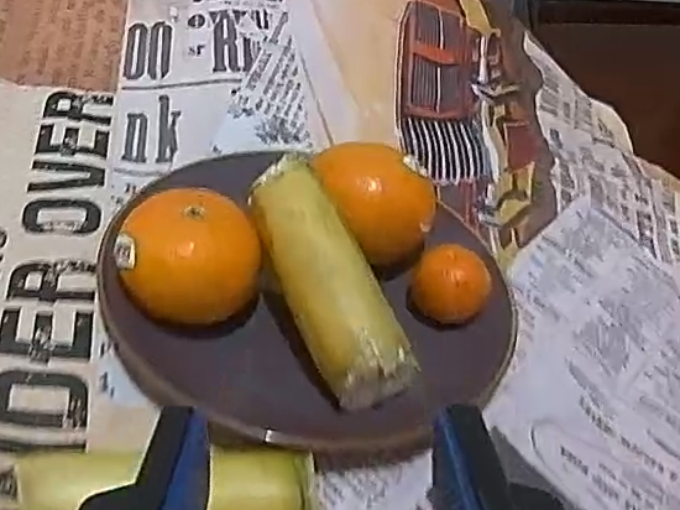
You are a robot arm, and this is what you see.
Which half of a non-mirrored copy of this photo contains the orange at (184, 248), right or left?
left
For someone facing the lens head-on, which arm, right or left, could reach the orange at (184, 248) without crossing their body?
right
